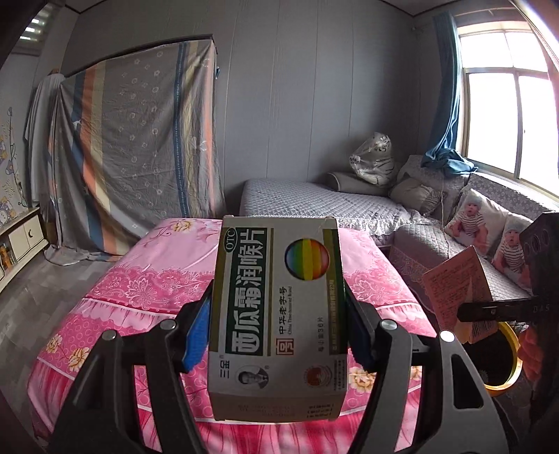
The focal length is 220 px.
<question>Depth estimate for the green medicine box at (278, 314), please.
A) 9 cm B) 6 cm</question>
<answer>A)</answer>
<question>For this image, determine the depth of pixel (102, 187).
A) 63 cm B) 123 cm C) 33 cm</question>
<answer>B)</answer>
<question>Which sits in front relative to the camera, pixel (276, 198) or pixel (285, 234)?
A) pixel (276, 198) B) pixel (285, 234)</question>
<answer>B)</answer>
<question>Tell me if pixel (302, 112) is beyond 110 cm from the camera.
A) No B) Yes</question>
<answer>B)</answer>
<question>checking depth order, pixel (140, 126) or pixel (307, 274) nearer the camera?
A) pixel (140, 126) B) pixel (307, 274)</question>
<answer>B)</answer>
